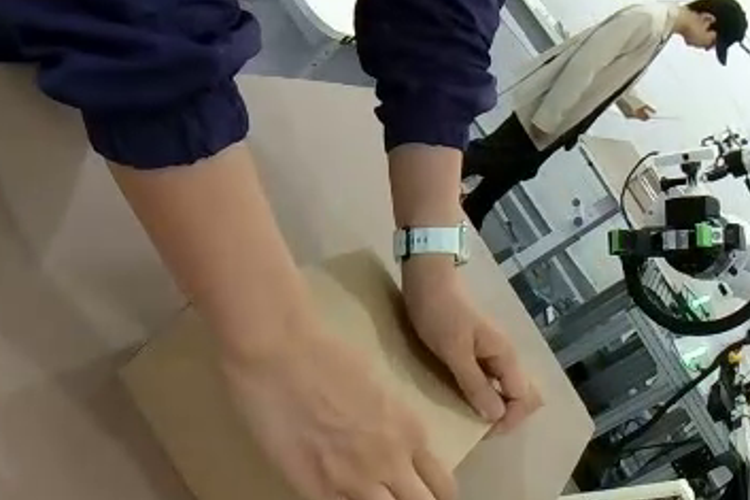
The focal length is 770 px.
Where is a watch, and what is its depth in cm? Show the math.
Location: (428, 243)
Edge pixels: (394, 243), (466, 243)
Apparent span = 466 - 394 = 72 px
True span ≈ 6.1 cm
Depth = focal length × true span / apparent span = 770 × 6.1 / 72 = 65.2 cm
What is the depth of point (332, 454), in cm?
42.0
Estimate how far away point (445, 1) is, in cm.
61.1
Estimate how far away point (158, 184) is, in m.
0.367
